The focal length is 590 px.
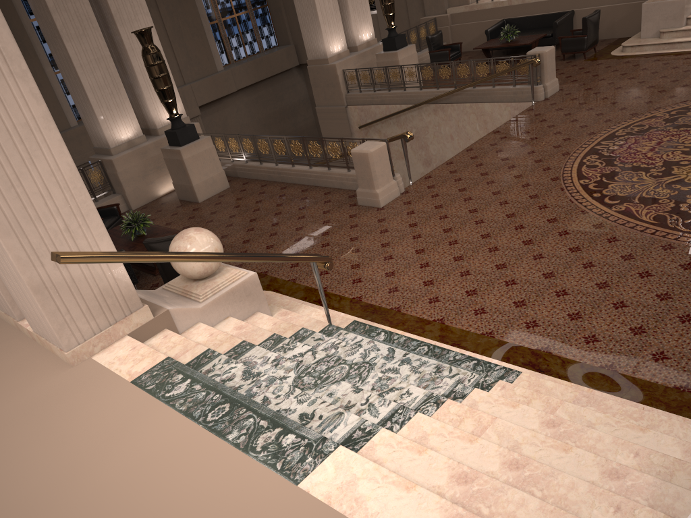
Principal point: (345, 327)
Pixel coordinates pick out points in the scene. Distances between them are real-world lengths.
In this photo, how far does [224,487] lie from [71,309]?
2199 mm

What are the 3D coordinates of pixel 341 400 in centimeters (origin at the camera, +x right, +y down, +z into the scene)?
(-2, 49, 393)

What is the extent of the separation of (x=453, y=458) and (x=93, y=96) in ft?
32.4

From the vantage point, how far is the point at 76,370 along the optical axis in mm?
4527

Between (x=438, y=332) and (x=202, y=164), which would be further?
(x=202, y=164)

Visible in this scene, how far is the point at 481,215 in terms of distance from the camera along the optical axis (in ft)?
24.5

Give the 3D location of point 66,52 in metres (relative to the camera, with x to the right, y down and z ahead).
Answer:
(-4.68, -4.61, 9.98)

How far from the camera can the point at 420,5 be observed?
55.7 feet

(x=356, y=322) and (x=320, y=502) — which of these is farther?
(x=356, y=322)

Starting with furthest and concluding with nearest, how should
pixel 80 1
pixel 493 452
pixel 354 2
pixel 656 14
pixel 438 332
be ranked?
1. pixel 354 2
2. pixel 656 14
3. pixel 80 1
4. pixel 438 332
5. pixel 493 452

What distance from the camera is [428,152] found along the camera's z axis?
43.5 feet

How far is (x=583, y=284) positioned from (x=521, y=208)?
2.01 m

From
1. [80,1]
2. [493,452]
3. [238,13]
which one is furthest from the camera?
[238,13]

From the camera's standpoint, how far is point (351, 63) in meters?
14.0

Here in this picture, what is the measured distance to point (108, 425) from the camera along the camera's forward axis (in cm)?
384

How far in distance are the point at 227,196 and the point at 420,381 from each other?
719cm

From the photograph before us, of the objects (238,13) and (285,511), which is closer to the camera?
(285,511)

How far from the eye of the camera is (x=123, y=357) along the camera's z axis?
14.9 ft

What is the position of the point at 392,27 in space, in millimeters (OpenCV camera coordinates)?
(1045, -6673, 13253)

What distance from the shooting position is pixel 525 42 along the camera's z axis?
13469 mm

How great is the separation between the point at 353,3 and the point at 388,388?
12.8m

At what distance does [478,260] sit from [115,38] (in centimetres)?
820

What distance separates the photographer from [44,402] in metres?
4.25
